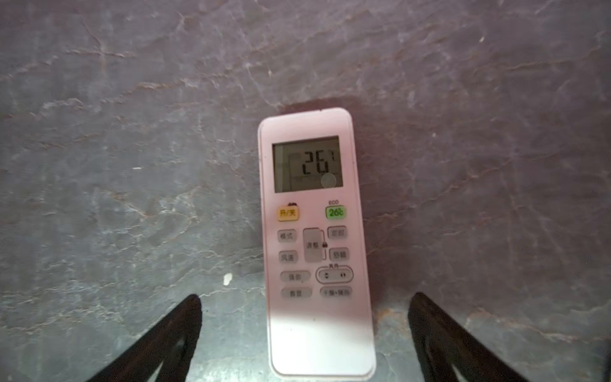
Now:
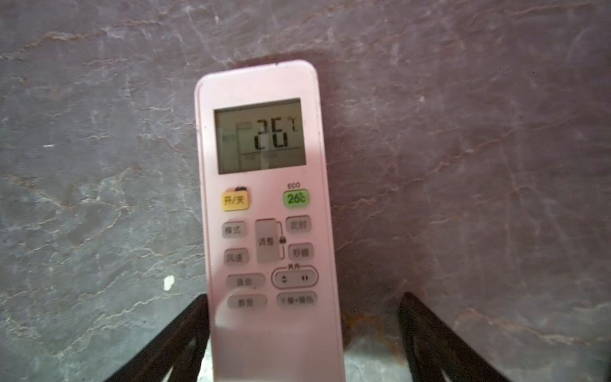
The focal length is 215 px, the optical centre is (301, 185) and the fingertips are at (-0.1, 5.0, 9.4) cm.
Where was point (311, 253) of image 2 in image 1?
[347, 255]
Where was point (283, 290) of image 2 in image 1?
[325, 284]
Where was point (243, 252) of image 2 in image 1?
[294, 253]
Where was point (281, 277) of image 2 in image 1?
[324, 274]
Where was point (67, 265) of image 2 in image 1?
[147, 262]
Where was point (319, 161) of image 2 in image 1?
[353, 184]
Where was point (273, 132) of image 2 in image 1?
[317, 161]
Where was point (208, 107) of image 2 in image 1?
[267, 141]
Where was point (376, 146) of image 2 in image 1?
[397, 172]
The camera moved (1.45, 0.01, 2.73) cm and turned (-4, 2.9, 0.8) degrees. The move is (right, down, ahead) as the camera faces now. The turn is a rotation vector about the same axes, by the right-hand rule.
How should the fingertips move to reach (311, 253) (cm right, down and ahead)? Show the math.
Match in image 1: (347, 255)
Lens distortion: small
Without the rotation = (347, 255) rotated by (4, -2.9, -0.8) degrees = (336, 238)
Parallax in x = 336 - 311 = 25 px
Pixels from centre = 336 - 301 = 35 px
Depth = (focal length · move right - pixels from centre · move ahead) / parallax = (215 · 1.45 - 35 · 2.73) / 25 = (311.75 - 95.55) / 25 = 216.2 / 25 = 8.6 cm
Right of the camera ≈ 0.4 cm
Down from the camera ≈ 2.5 cm
From the fingertips = (right, down, depth) - fingertips = (0.4, 2.5, 8.6) - (-0.1, 5.0, 9.4) = (0.5, -2.5, -0.8) cm
Between the fingers? no
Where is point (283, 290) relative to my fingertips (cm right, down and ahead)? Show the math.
Match in image 1: (325, 284)
Lens distortion: small
Without the rotation = (325, 284) rotated by (4, -2.9, -0.8) degrees = (315, 266)
Parallax in x = 315 - 283 = 32 px
Pixels from centre = 315 - 301 = 14 px
Depth = (focal length · move right - pixels from centre · move ahead) / parallax = (215 · 1.45 - 14 · 2.73) / 32 = (311.75 - 38.22) / 32 = 273.53 / 32 = 8.5 cm
Right of the camera ≈ -0.7 cm
Down from the camera ≈ 3.9 cm
From the fingertips = (right, down, depth) - fingertips = (-0.7, 3.9, 8.5) - (-0.1, 5.0, 9.4) = (-0.6, -1.1, -0.9) cm
Between the fingers? maybe
